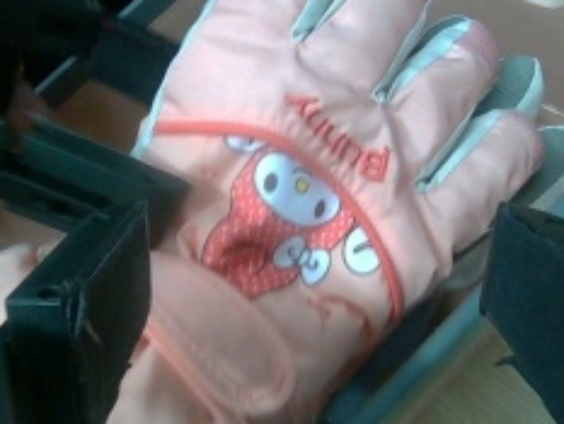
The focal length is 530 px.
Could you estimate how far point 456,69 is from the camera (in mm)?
163

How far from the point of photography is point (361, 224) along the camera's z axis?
14.8cm

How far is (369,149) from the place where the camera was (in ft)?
0.49

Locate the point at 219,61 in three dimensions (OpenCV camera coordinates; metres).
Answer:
(-0.018, -0.043, 0.151)

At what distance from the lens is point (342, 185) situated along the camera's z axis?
0.486 feet

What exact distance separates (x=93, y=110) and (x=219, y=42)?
0.12 meters

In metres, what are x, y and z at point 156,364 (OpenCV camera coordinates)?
(-0.030, 0.037, 0.125)

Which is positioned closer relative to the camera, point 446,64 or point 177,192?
point 177,192

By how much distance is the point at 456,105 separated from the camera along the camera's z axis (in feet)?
0.53

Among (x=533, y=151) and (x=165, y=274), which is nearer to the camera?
(x=165, y=274)

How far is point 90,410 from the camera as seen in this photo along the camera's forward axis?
0.07m

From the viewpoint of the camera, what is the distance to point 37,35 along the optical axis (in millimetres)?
168

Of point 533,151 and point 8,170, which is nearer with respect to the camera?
point 8,170

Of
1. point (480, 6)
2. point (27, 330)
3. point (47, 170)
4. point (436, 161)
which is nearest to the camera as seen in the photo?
point (27, 330)

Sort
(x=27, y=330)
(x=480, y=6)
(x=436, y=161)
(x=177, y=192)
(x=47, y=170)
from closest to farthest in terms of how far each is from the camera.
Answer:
(x=27, y=330) < (x=47, y=170) < (x=177, y=192) < (x=436, y=161) < (x=480, y=6)

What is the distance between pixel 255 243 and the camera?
0.474ft

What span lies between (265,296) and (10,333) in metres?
0.09

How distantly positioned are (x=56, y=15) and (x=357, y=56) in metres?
0.10

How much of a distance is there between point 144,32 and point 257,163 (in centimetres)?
7.6

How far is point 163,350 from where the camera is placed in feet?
0.41

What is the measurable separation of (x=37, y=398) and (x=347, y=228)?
0.10m

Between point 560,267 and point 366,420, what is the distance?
2.52 inches

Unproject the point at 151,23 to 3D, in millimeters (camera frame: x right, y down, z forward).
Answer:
(-60, -87, 239)
